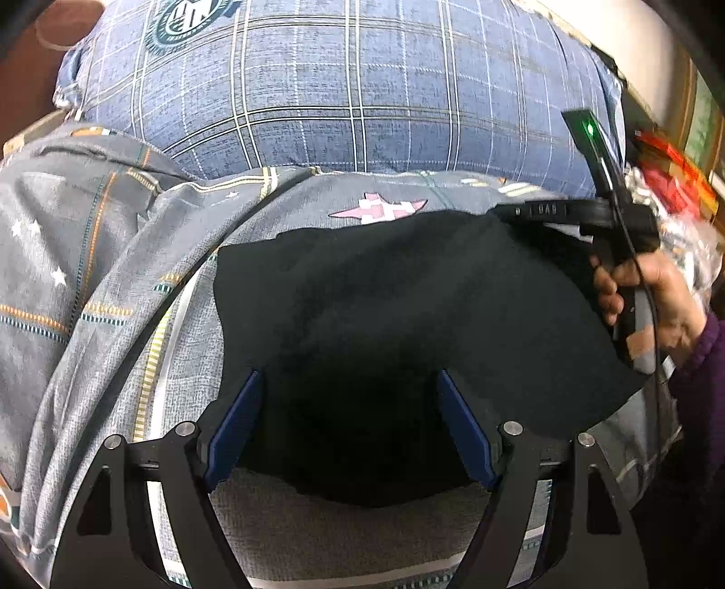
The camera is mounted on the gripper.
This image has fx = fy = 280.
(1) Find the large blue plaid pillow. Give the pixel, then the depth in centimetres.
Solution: 345,91, 29.9 centimetres
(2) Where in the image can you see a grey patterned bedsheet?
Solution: 113,290
